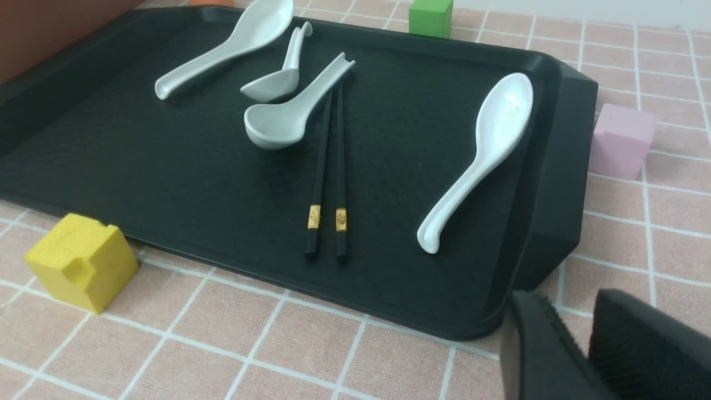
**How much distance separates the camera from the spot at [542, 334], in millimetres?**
About 93 millimetres

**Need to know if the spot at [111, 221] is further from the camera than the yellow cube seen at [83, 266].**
Yep

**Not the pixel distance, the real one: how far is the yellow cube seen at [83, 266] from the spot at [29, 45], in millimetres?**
About 250 millimetres

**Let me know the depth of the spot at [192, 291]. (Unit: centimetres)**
About 28.5 centimetres

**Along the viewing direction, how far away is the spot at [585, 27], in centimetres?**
About 49.6 centimetres

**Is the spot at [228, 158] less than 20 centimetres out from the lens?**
Nope

